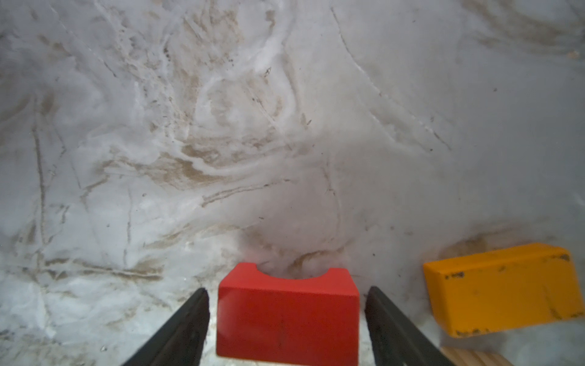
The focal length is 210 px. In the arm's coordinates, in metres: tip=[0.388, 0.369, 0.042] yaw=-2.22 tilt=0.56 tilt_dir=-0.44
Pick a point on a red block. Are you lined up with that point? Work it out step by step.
Red block: pixel (288, 316)
Spot straight below the gripper: (285, 299)
Offset right in the image ≈ 0.003 m
Offset up in the image ≈ -0.002 m
Image right, in the arm's axes = (cos(yaw), sin(yaw)) = (cos(-2.22), sin(-2.22)) = (-0.605, -0.797)
Image up, in the arm's axes = (-sin(yaw), cos(yaw)) = (0.797, -0.605)
Move = offset right * image right + offset up * image up = 0.003 * (-0.605, -0.797) + (-0.002) * (0.797, -0.605) = (-0.003, -0.001) m
New position = tip + move = (0.388, 0.369) + (-0.003, -0.001) = (0.385, 0.368) m
Length of the move = sqrt((-0.003)^2 + (-0.001)^2) = 0.003 m
Lined up (within 0.02 m)? 0.003 < 0.02, so yes
